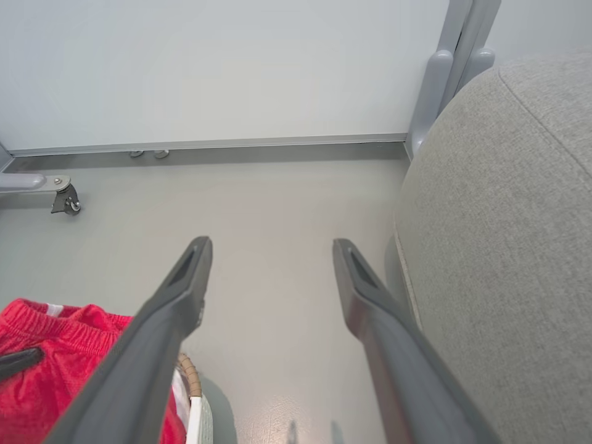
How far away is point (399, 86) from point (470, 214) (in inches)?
16.71

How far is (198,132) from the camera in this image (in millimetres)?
675

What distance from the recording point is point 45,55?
1.785 ft

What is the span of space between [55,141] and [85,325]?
71.6cm

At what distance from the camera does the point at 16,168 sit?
78.5 centimetres

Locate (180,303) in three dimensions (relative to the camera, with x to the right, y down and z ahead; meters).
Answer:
(-0.031, 0.022, 0.077)

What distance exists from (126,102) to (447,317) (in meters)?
0.689

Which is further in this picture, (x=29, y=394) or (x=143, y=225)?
(x=143, y=225)

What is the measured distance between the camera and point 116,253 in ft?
1.911

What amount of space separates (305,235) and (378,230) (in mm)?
141

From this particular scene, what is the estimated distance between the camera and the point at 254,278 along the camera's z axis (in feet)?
1.773

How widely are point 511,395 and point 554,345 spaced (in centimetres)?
4.7

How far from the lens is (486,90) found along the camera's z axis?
0.301 m

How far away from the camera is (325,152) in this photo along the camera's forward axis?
2.550 feet

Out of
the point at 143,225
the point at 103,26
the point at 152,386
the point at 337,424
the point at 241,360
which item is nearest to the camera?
the point at 152,386

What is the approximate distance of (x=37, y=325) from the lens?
0.174m

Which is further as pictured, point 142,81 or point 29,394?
point 142,81

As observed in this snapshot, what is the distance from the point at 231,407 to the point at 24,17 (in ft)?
2.465

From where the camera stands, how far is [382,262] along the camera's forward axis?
1.826 ft

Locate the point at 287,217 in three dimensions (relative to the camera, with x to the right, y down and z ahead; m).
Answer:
(-0.018, -0.009, 0.637)

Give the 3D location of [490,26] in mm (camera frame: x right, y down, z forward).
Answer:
(314, -317, 534)

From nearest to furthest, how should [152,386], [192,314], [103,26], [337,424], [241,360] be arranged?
[152,386] < [192,314] < [337,424] < [241,360] < [103,26]

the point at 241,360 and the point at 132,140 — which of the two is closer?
the point at 241,360
